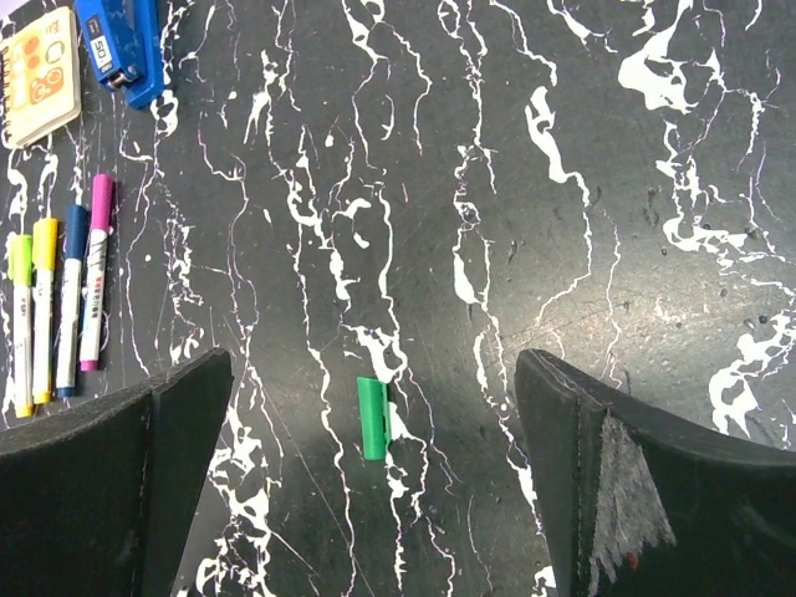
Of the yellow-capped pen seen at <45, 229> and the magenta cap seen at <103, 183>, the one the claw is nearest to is the magenta cap.
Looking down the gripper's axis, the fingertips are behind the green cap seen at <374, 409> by 0.034 m.
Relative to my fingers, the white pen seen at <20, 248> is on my left.
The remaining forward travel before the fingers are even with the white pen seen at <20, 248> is 0.199 m.
